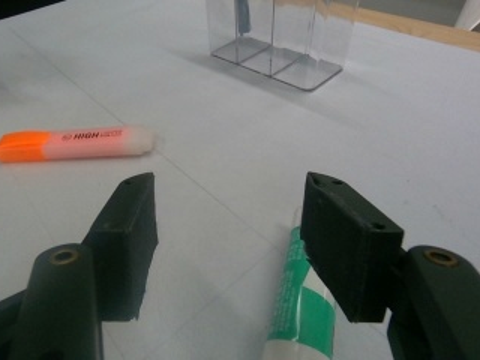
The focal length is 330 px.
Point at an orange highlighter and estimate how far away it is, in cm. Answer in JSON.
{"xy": [74, 144], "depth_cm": 23.6}
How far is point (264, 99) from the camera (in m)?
0.277
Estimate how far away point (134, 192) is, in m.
0.091
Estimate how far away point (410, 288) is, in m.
0.065
